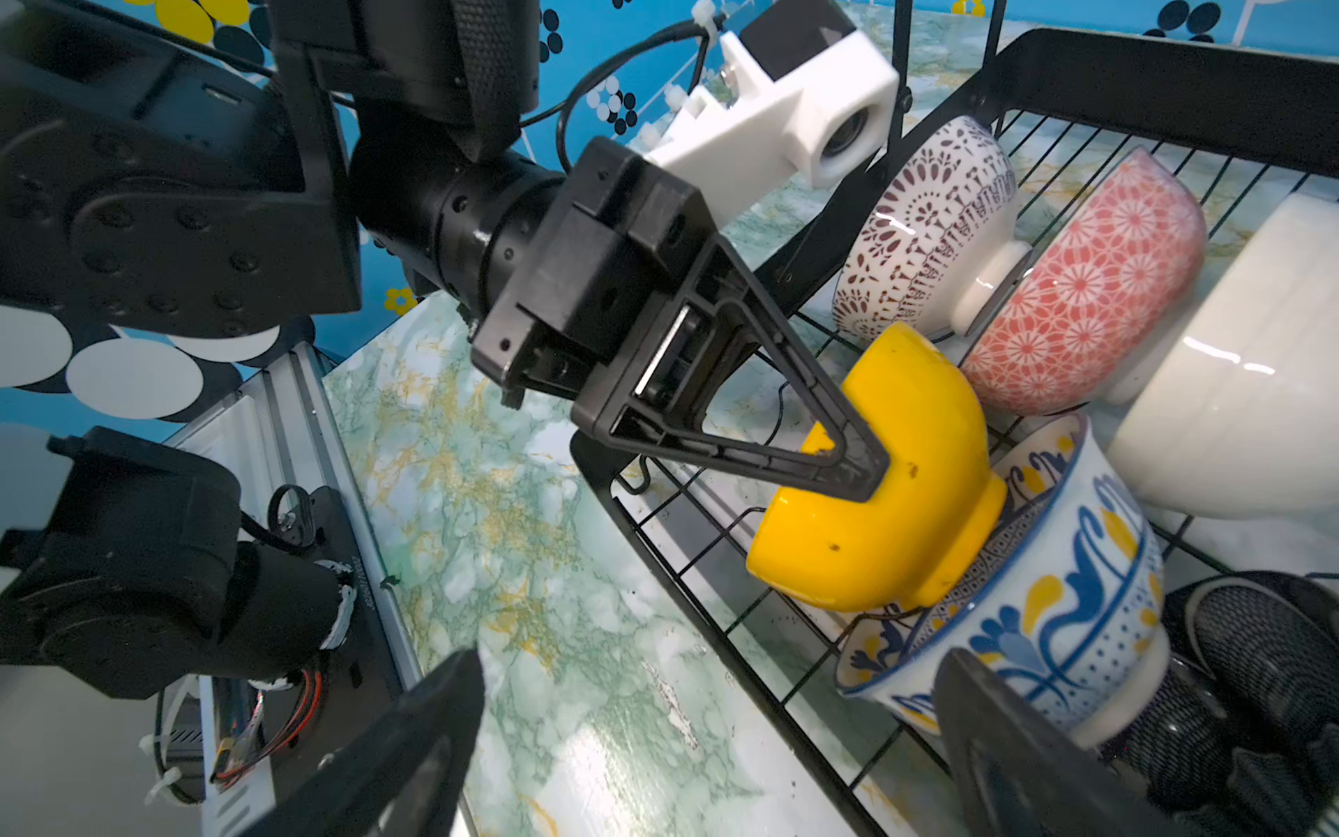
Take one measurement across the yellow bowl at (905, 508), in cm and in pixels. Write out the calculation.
True size ~ 8.6 cm
Opposite edges: (812, 604), (957, 368)
Apparent size = sqrt((957 - 812)**2 + (604 - 368)**2) = 277 px
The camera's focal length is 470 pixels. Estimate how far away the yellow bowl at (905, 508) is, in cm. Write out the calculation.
Distance = focal length * true size / apparent size = 470 * 8.6 / 277 = 14.6 cm
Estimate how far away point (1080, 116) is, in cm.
32.7
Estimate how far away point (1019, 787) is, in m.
0.07
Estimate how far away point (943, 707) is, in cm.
9.0
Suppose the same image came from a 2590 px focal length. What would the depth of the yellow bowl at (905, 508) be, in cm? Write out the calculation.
Distance = focal length * true size / apparent size = 2590 * 8.6 / 277 = 80.4 cm
